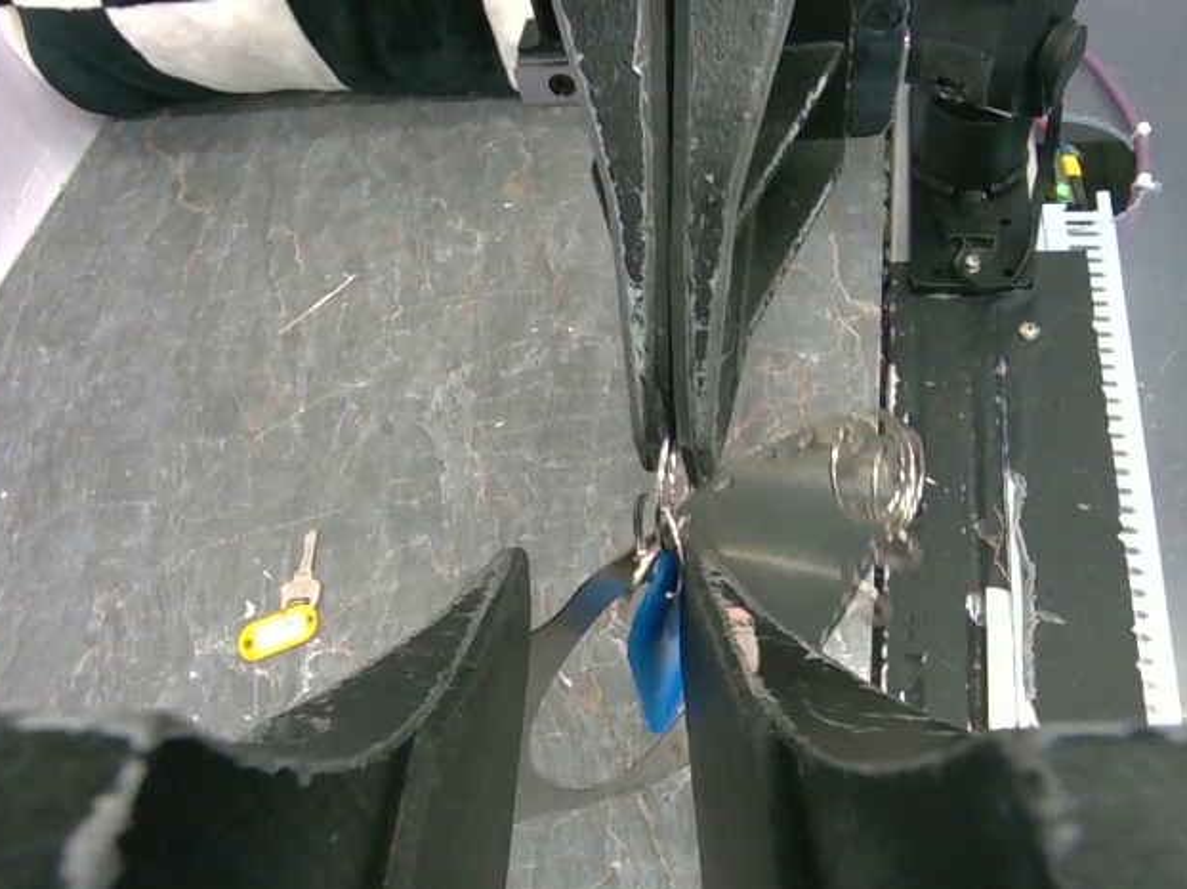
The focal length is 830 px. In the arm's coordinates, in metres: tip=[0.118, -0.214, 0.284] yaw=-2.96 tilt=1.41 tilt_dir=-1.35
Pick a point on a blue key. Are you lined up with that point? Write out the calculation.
Blue key: pixel (651, 638)
Spot straight below the gripper: (734, 790)
Gap right in the picture ≈ 0.009 m (as if seen from straight overhead; perspective puts the point's pixel left of the landing spot)
Gap up in the picture ≈ -0.014 m (as if seen from straight overhead; perspective puts the point's pixel above the landing spot)
Picture right, in the arm's axes = (cos(yaw), sin(yaw)) = (cos(-2.96), sin(-2.96)) = (-0.984, -0.181)
Picture up, in the arm's axes = (-sin(yaw), cos(yaw)) = (0.181, -0.984)
Move = gap right × picture right + gap up × picture up = 0.009 × (-0.984, -0.181) + (-0.014) × (0.181, -0.984) = (-0.011, 0.012) m
Target = tip + move = (0.118, -0.214) + (-0.011, 0.012) = (0.107, -0.202) m
Distance to move = √((-0.011)² + 0.012²) = 0.016 m
Lined up (within 0.02 m)? 0.016 < 0.02, so yes
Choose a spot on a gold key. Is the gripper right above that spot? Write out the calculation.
Gold key: pixel (287, 628)
Spot straight below the gripper: (734, 790)
Gap right in the picture ≈ -0.244 m
Gap up in the picture ≈ 0.094 m
Picture right, in the arm's axes = (cos(yaw), sin(yaw)) = (cos(-2.96), sin(-2.96)) = (-0.984, -0.181)
Picture up, in the arm's axes = (-sin(yaw), cos(yaw)) = (0.181, -0.984)
Move = gap right × picture right + gap up × picture up = -0.244 × (-0.984, -0.181) + 0.094 × (0.181, -0.984) = (0.257, -0.048) m
Target = tip + move = (0.118, -0.214) + (0.257, -0.048) = (0.375, -0.262) m
Distance to move = √(0.257² + (-0.048)²) = 0.261 m
Lined up (within 0.02 m)? 0.261 ≥ 0.02, so no
